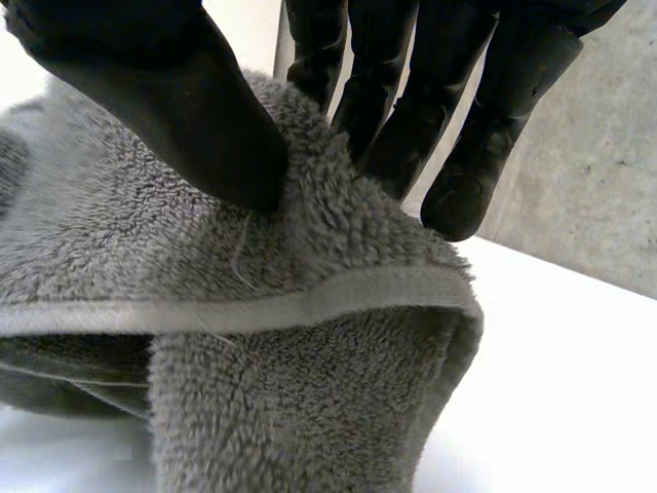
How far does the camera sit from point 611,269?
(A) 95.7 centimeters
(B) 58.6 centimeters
B
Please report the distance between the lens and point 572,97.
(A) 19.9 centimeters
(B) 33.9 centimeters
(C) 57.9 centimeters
C
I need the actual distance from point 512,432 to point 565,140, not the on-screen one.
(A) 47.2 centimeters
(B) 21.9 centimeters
A
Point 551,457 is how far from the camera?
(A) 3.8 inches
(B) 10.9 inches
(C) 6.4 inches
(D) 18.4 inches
B
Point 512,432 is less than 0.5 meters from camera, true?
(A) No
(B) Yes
B
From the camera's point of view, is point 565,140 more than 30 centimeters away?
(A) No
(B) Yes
B
